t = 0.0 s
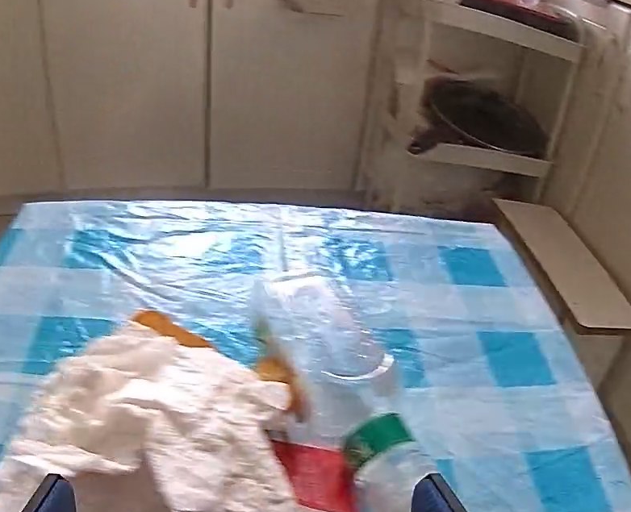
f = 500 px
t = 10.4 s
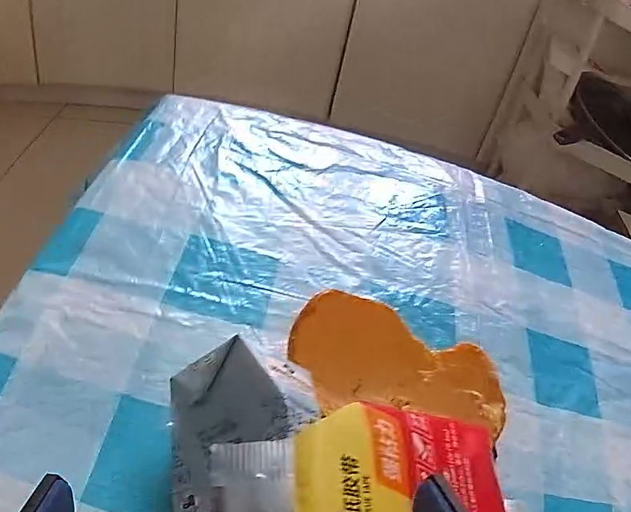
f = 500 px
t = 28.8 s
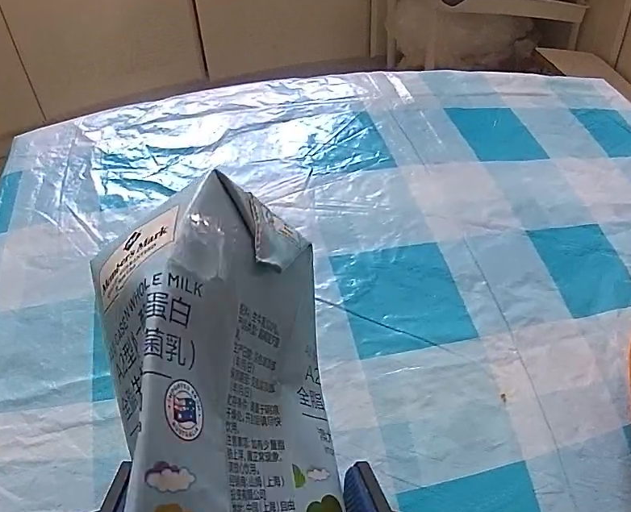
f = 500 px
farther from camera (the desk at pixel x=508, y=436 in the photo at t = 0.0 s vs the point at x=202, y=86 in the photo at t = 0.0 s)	The point at x=202, y=86 in the photo at t = 0.0 s.
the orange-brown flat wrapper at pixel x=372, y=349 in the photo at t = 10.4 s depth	9.0 inches.
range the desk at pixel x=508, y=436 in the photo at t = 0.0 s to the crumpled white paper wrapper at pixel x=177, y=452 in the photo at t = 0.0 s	9.1 inches.
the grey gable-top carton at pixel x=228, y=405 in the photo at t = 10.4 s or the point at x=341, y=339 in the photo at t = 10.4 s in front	The grey gable-top carton at pixel x=228, y=405 in the photo at t = 10.4 s.
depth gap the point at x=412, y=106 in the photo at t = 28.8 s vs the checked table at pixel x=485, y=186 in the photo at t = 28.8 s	1.9 inches.
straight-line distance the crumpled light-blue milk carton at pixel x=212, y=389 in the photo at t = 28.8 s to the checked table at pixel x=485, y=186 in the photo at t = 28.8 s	8.8 inches.
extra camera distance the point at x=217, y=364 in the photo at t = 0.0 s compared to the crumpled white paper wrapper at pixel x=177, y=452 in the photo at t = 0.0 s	2.8 inches.
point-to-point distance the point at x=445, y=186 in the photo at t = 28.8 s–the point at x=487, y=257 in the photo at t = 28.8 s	2.0 inches.
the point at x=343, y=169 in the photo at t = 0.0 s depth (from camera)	47.7 inches.
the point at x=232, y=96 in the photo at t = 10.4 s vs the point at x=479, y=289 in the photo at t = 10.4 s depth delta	31.1 inches.
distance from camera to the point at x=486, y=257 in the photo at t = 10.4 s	13.3 inches.
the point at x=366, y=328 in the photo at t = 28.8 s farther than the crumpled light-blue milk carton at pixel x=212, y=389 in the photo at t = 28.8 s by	4.7 inches.
